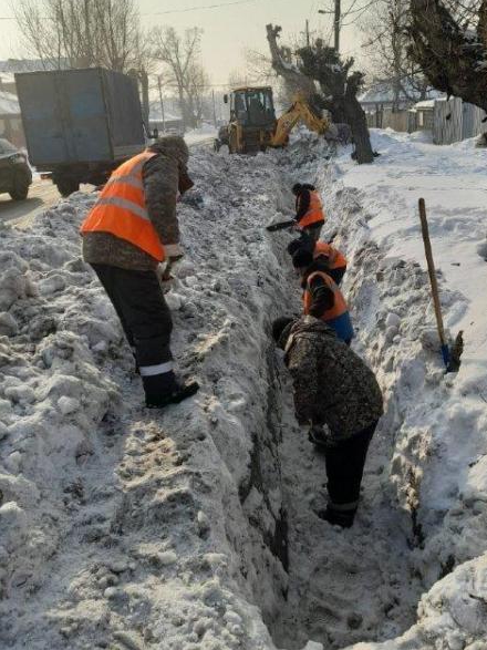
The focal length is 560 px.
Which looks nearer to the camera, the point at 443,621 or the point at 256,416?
the point at 443,621

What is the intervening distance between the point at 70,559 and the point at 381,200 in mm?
7819

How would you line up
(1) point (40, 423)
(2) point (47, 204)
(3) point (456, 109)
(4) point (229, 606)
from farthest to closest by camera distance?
(3) point (456, 109) → (2) point (47, 204) → (1) point (40, 423) → (4) point (229, 606)

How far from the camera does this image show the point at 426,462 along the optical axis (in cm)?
372

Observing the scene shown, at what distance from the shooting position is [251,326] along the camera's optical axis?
536 centimetres

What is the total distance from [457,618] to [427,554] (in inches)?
35.6

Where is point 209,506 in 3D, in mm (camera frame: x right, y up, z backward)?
(-170, -920, -2910)

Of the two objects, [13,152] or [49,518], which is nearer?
[49,518]

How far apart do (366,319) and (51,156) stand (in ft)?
28.9

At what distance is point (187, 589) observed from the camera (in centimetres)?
245

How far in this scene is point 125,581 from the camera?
2506mm

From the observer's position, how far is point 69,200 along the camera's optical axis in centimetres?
801

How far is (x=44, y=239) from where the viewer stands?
5728 mm

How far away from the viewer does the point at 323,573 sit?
12.4 ft

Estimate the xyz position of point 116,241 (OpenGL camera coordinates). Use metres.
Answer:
(-0.80, 0.53, -3.59)

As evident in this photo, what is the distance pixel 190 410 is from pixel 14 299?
179 cm

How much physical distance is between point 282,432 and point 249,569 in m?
2.16

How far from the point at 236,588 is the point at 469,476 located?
156cm

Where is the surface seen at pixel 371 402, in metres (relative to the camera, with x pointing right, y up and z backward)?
(0.86, -0.52, -3.78)

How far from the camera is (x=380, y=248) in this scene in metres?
6.95

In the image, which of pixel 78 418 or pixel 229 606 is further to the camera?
pixel 78 418

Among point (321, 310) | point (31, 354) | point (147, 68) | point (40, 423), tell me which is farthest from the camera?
point (147, 68)

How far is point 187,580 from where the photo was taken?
2.51 metres
